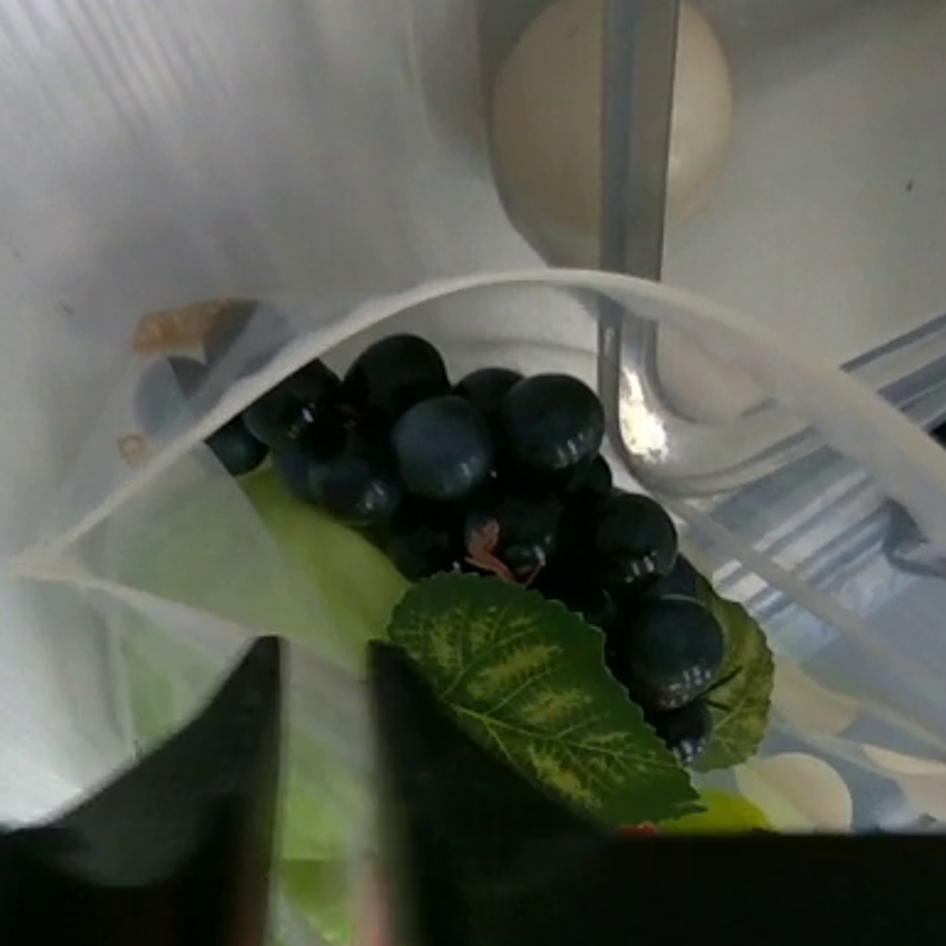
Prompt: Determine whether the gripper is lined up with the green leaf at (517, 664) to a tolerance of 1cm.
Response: No.

